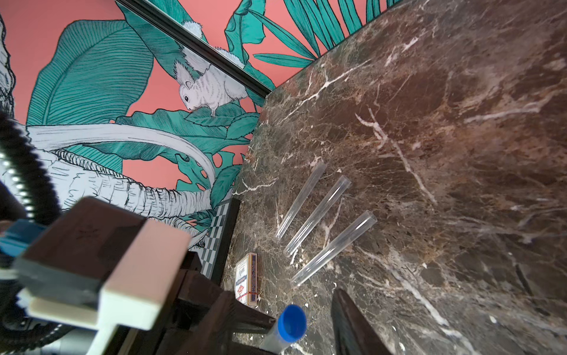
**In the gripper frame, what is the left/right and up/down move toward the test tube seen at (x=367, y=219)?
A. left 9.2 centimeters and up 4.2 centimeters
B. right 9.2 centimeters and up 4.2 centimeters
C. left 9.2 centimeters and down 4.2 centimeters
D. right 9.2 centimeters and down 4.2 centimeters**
D

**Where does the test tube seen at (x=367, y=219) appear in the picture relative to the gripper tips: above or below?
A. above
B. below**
A

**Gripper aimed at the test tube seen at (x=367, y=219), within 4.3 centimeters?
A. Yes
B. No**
B

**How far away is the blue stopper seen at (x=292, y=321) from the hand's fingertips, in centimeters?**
1.2 centimeters

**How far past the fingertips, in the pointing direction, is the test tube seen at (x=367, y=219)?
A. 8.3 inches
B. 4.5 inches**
B

